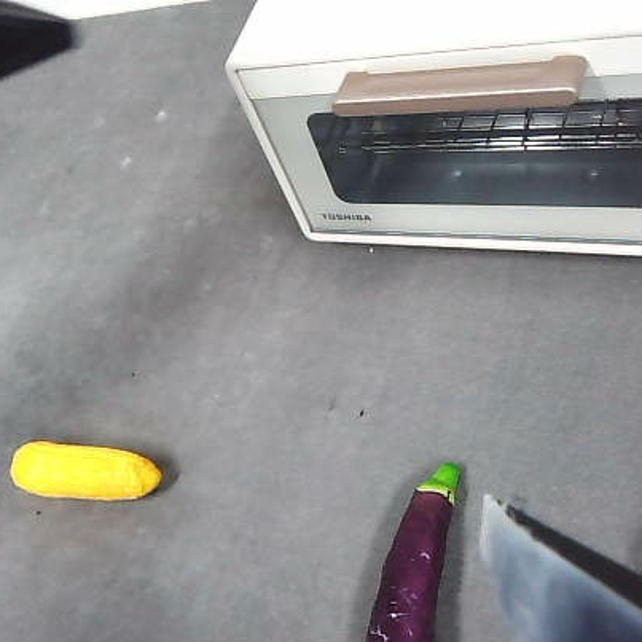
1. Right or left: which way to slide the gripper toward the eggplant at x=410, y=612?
Right.
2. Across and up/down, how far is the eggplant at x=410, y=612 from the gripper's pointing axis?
4 inches right, then 8 inches down.
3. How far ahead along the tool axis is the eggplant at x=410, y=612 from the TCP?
9 inches.
